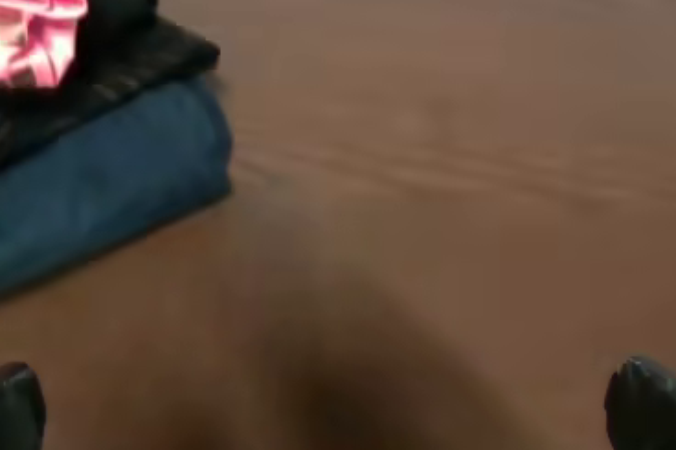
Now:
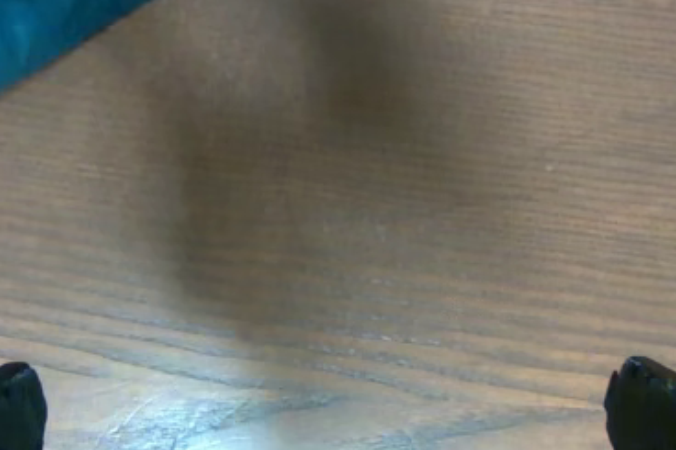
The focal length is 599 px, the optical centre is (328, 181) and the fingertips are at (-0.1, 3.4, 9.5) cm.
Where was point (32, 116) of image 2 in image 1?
[72, 303]
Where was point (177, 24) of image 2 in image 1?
[216, 232]
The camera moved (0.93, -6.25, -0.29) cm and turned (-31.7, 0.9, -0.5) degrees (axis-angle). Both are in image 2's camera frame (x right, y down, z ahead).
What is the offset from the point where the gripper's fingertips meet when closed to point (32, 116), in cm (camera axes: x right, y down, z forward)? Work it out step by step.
In image 1: (72, 303)
Lens distortion: small
With the camera's turn undone = (72, 303) rotated by (31.7, -0.9, 0.5) degrees = (49, -42)
Parallax in y = -42 - 116 = -158 px
Pixels from centre = -42 - 181 = -223 px
Depth = (focal length * move down - pixels from centre * move ahead) / parallax = (599 * (-6.25) - (-223) * (-0.29)) / (-158) = (-3743.75 - 64.67) / (-158) = -3808.42 / (-158) = 24.1 cm
Right of the camera = (x - centre x) * depth / focal length = (32 - 328) * 24.1 / 599 = -11.9 cm
Down from the camera = (y - centre y) * depth / focal length = (116 - 181) * 24.1 / 599 = -2.6 cm
From the fingertips = (right, down, depth) - fingertips = (-11.9, -2.6, 24.1) - (-0.1, 3.4, 9.5) = (-11.8, -6.0, 14.6) cm
Between the fingers? no
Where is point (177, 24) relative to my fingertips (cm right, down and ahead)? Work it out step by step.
In image 1: (216, 232)
Lens distortion: small
With the camera's turn undone = (216, 232) rotated by (31.7, -0.9, 0.5) degrees = (193, -124)
Parallax in y = -124 - 24 = -148 px
Pixels from centre = -124 - 181 = -305 px
Depth = (focal length * move down - pixels from centre * move ahead) / parallax = (599 * (-6.25) - (-305) * (-0.29)) / (-148) = (-3743.75 - 88.45) / (-148) = -3832.2 / (-148) = 25.9 cm
Right of the camera = (x - centre x) * depth / focal length = (177 - 328) * 25.9 / 599 = -6.5 cm
Down from the camera = (y - centre y) * depth / focal length = (24 - 181) * 25.9 / 599 = -6.8 cm
From the fingertips = (right, down, depth) - fingertips = (-6.5, -6.8, 25.9) - (-0.1, 3.4, 9.5) = (-6.4, -10.2, 16.4) cm
Between the fingers? no
